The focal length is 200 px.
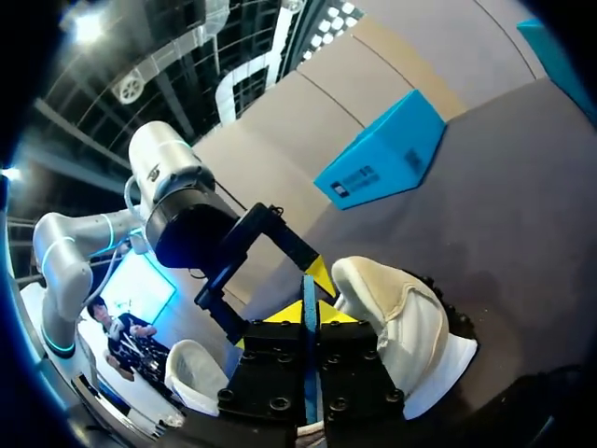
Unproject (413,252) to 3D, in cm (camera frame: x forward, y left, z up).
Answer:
(24.0, -13.8, -3.1)

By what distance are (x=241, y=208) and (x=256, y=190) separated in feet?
0.692

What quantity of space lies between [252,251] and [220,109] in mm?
5118

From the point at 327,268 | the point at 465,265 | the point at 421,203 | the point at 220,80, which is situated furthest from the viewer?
the point at 220,80

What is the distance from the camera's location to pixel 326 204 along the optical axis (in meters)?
1.890

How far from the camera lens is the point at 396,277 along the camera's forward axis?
101mm

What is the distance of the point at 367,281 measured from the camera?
97 mm

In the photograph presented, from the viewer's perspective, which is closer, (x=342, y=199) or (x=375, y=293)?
(x=375, y=293)

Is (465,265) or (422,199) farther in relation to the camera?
(422,199)

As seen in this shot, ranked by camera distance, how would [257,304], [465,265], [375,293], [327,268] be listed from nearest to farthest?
[375,293], [465,265], [327,268], [257,304]

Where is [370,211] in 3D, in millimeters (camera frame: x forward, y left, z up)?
(463, -144, 45)

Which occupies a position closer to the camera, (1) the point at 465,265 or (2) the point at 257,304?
(1) the point at 465,265

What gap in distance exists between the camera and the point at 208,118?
4.569m

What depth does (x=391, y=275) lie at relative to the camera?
0.102 m

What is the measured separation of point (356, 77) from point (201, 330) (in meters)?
3.004

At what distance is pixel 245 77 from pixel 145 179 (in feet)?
19.103

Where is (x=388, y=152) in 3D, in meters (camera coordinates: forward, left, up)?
(0.337, -0.147, 0.148)

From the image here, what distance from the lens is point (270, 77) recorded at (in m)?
4.548

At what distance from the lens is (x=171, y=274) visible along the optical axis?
150.3 centimetres

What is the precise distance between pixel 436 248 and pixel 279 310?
0.396m

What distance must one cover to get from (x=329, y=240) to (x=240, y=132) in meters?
1.612

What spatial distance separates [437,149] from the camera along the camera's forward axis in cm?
37.5

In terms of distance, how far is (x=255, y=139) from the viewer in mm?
1682
